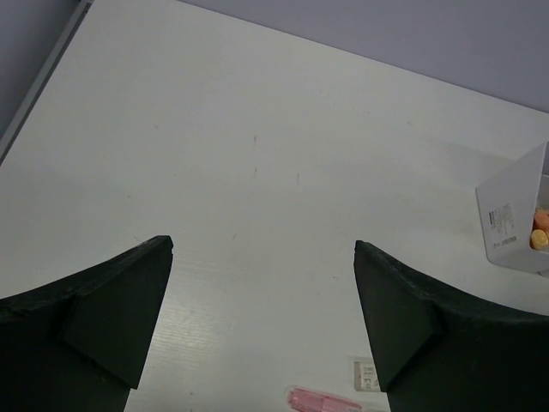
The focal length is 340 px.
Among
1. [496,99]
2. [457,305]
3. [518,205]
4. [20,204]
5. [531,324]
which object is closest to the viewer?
[531,324]

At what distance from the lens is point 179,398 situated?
1.123ft

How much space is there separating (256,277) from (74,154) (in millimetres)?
278

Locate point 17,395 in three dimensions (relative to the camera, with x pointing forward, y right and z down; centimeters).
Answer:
(6.6, -5.1, 3.7)

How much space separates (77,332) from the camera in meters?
0.08

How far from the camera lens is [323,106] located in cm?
57.2

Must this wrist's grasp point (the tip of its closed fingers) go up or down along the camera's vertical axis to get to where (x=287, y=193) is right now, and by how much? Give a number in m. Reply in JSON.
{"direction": "up", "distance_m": 0.039}

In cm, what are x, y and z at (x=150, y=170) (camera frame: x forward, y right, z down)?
(44.2, -16.3, -5.1)

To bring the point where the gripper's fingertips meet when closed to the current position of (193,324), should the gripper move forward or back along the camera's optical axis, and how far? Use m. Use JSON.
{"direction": "forward", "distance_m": 0.226}

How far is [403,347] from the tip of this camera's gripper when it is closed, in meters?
0.07

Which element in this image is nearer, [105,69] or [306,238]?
[306,238]

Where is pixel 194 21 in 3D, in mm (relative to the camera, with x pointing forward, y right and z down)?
(581, -140, -327)

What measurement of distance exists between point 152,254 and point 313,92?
1.692ft

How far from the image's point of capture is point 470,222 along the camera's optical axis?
54.6 cm

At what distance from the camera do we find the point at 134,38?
531 mm

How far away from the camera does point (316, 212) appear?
479 millimetres

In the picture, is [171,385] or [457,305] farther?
[171,385]

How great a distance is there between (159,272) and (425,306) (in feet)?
0.33

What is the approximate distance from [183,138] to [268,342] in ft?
0.96

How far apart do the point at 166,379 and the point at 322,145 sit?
0.38 metres

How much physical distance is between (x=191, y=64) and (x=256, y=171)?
0.21 metres

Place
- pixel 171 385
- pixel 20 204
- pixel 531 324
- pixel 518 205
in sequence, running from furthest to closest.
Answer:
pixel 518 205
pixel 20 204
pixel 171 385
pixel 531 324

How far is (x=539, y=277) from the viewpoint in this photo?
1.754 feet

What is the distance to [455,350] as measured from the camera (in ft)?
0.21

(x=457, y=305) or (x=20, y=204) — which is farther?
(x=20, y=204)

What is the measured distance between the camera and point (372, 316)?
0.394 ft

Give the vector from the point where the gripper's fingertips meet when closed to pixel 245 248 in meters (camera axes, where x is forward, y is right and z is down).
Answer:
(0.280, -0.031, 0.033)
